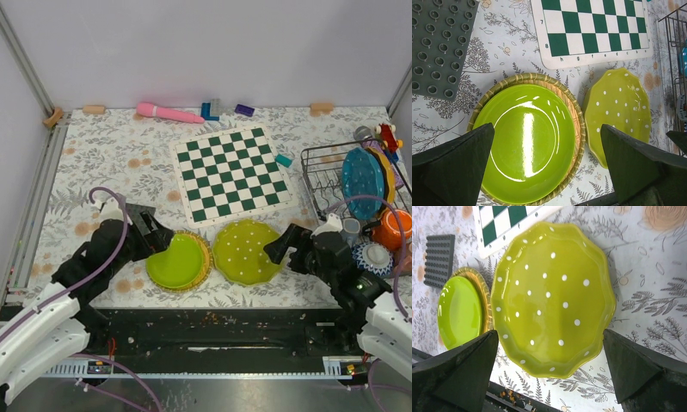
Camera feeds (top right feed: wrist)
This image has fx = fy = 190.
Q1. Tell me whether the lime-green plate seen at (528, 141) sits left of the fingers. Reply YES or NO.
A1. YES.

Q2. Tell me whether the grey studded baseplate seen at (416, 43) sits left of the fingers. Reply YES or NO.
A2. YES.

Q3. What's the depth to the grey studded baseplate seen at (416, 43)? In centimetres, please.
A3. 19.0 cm.

